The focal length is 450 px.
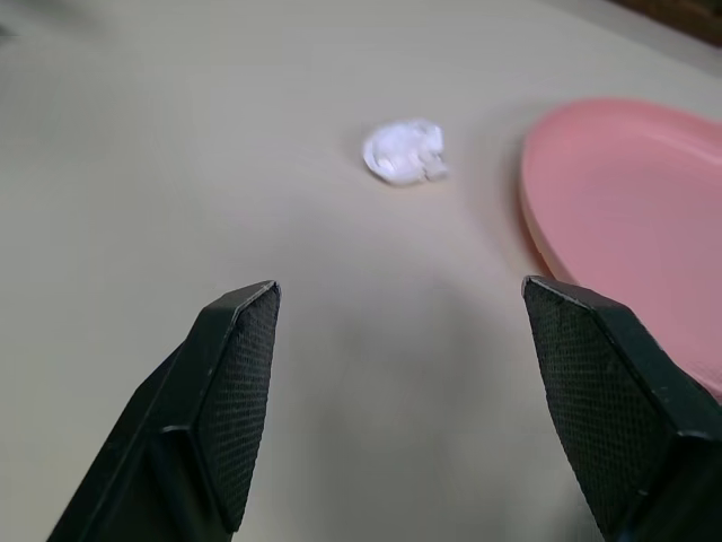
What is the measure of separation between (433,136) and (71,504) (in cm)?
21.3

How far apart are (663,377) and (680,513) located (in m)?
0.017

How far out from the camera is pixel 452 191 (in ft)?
0.778

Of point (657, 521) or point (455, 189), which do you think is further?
point (455, 189)

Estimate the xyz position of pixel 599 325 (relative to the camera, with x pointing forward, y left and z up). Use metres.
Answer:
(0.071, -0.040, -0.009)

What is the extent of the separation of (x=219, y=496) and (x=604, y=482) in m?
0.059

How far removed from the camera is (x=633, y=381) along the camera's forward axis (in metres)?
0.062

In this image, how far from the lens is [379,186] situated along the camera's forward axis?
0.756 ft

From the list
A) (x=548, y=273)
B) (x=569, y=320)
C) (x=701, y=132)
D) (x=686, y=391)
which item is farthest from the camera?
(x=701, y=132)

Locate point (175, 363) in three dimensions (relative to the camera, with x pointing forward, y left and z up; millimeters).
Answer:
(66, 26, -14)

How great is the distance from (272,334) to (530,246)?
0.168 m

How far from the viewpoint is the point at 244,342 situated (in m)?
0.075

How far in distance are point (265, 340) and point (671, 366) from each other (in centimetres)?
6.8

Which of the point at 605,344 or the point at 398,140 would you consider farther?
the point at 398,140

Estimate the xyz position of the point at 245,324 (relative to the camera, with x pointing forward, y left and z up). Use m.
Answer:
(0.076, 0.018, -0.009)

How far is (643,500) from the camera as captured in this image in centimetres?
6.0

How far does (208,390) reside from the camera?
2.46 inches

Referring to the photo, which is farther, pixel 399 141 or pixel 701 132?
pixel 701 132

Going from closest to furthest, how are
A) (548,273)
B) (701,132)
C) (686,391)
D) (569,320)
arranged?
1. (686,391)
2. (569,320)
3. (548,273)
4. (701,132)

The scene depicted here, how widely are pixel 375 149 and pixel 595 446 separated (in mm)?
183

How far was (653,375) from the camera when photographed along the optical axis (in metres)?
0.061

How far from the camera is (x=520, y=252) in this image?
0.717 feet

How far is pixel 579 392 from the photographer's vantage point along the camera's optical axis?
76mm
